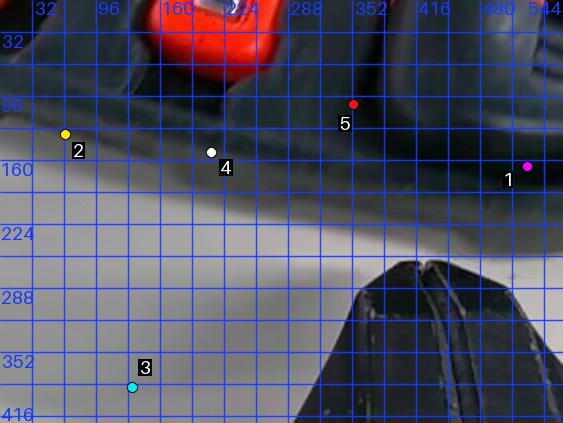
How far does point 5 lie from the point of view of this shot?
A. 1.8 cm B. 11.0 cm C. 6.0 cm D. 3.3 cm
B.

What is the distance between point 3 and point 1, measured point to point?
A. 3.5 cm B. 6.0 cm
B.

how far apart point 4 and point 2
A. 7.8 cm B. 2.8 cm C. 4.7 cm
B.

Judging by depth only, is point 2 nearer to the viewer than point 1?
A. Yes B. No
B.

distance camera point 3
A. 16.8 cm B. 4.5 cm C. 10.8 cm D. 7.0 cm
C.

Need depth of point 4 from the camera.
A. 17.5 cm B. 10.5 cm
B.

